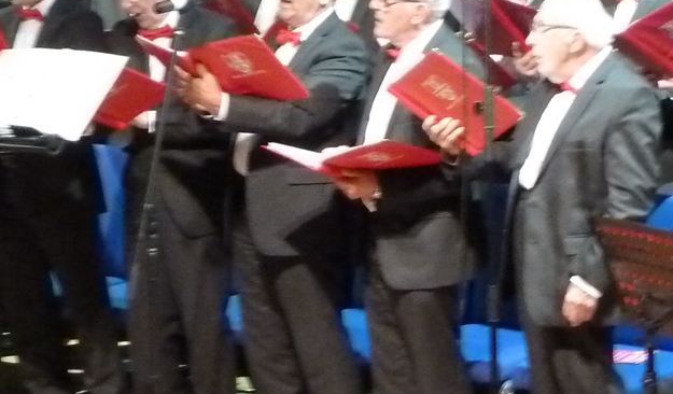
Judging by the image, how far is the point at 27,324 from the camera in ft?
18.1

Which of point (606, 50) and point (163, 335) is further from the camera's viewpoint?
point (163, 335)

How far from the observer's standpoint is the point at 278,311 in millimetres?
4928

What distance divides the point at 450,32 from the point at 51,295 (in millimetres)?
1853

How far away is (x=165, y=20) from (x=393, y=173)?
1035 millimetres

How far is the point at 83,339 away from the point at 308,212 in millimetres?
1110

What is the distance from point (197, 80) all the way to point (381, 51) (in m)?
0.55

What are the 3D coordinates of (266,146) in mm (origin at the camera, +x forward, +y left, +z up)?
(4652, 202, 144)

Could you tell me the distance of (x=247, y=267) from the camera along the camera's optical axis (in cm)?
494

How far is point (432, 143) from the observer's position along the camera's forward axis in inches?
174

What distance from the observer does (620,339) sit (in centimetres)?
484

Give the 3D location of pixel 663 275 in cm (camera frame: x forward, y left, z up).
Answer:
(341, -70, -17)

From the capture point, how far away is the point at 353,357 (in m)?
4.93

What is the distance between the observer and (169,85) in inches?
162

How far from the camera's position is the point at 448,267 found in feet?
14.5

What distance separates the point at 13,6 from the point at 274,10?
0.85 meters

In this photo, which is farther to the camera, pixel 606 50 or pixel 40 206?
pixel 40 206

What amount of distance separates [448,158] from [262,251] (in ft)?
2.29

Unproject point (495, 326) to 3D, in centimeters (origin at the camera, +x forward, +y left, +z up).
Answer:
(354, -35, -29)

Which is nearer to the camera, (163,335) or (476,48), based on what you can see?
(476,48)

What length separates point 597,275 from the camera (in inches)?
155
